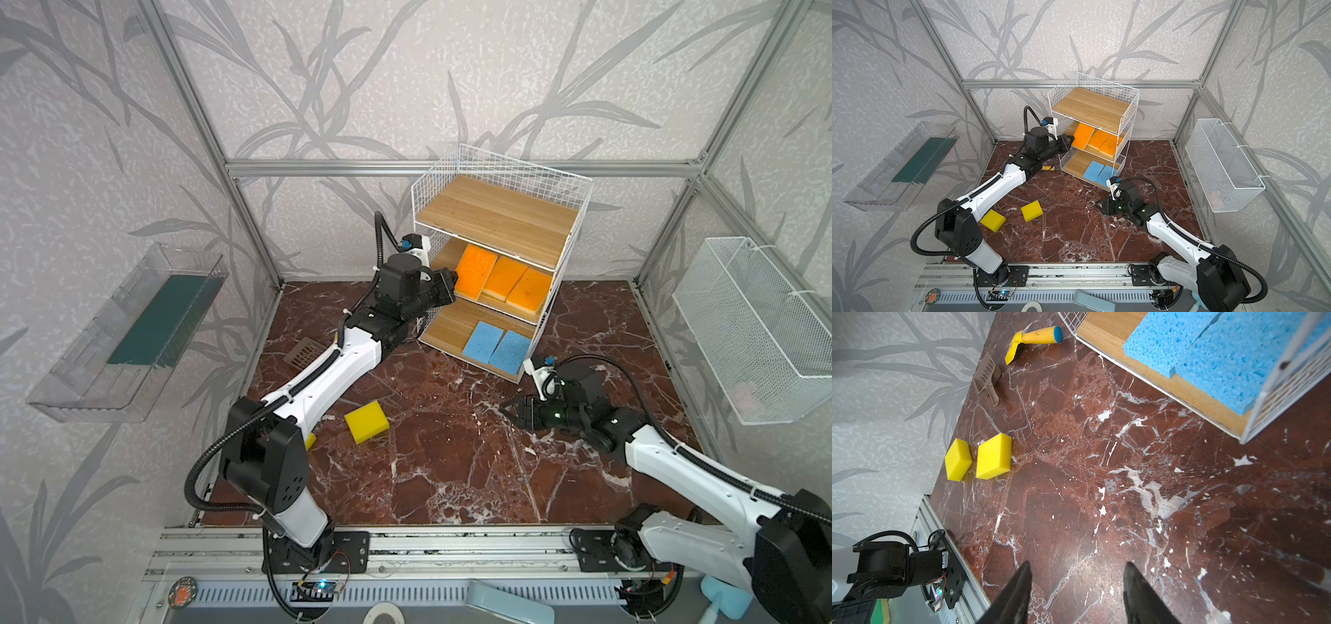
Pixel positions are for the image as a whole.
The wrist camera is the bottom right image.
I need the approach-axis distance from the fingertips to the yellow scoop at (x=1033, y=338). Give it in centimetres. 37.7
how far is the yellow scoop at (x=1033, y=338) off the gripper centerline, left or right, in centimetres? left: 8.1
